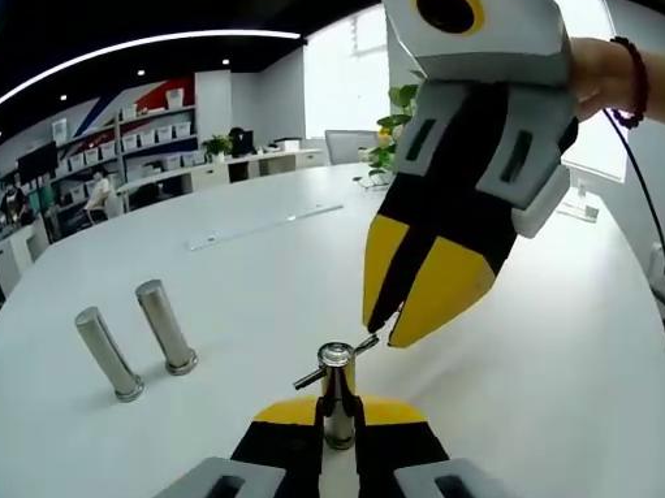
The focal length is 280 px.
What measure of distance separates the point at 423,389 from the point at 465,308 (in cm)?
8.2

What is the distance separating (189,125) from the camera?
14.061ft

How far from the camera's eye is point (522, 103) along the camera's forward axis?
0.260 feet

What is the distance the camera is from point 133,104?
356.3 cm

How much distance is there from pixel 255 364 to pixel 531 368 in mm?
191

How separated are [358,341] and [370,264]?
9.0 cm

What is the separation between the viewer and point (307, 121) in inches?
167.54

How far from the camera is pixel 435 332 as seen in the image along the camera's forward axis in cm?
18.8

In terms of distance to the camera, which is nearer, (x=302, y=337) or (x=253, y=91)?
(x=302, y=337)

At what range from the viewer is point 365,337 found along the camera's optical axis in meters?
0.19

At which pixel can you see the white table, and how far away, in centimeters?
(266, 282), 26.6 centimeters

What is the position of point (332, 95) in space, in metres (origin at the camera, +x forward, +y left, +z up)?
(3.646, 0.000, 2.291)

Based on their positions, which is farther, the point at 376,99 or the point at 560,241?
the point at 376,99

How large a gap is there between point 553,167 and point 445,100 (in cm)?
6.0

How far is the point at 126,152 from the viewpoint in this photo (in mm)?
3641

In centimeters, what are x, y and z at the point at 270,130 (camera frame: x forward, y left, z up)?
(523.1, 127.4, 246.6)

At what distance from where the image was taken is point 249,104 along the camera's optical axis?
5148 millimetres

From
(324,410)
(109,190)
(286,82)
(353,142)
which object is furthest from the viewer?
(286,82)
